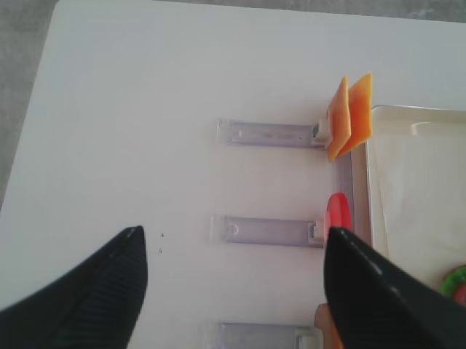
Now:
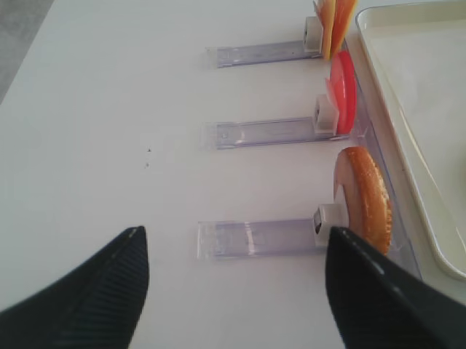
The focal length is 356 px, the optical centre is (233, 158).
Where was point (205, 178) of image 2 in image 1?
[213, 274]
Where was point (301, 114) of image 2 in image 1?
[299, 215]
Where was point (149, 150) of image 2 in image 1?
[162, 234]
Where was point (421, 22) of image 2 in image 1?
[422, 119]
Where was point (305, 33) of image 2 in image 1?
[315, 127]
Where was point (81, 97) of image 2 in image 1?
[97, 162]
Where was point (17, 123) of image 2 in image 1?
[36, 186]
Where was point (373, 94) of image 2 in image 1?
[364, 203]
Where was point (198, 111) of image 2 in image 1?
[209, 197]
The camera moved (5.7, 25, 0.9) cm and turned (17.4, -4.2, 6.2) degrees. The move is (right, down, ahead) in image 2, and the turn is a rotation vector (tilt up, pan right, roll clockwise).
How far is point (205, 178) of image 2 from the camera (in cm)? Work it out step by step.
In image 1: (213, 274)
Lens distortion: small
Without the rotation = (213, 274) rotated by (-17.4, 4.2, -6.2) degrees = (259, 412)
Disparity in y = 412 - 178 = 234 px
Pixels from centre = 412 - 158 = 254 px
Depth = (focal length * move down - pixels from centre * move ahead) / disparity = (356 * 25 - 254 * 0.9) / 234 = (8900 - 228.6) / 234 = 8671.4 / 234 = 37.1 cm
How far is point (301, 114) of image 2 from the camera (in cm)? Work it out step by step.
In image 1: (299, 215)
Lens distortion: small
Without the rotation = (299, 215) rotated by (-17.4, 4.2, -6.2) degrees = (348, 327)
Disparity in y = 327 - 114 = 213 px
Pixels from centre = 327 - 158 = 169 px
Depth = (focal length * move down - pixels from centre * move ahead) / disparity = (356 * 25 - 169 * 0.9) / 213 = (8900 - 152.1) / 213 = 8747.9 / 213 = 41.1 cm
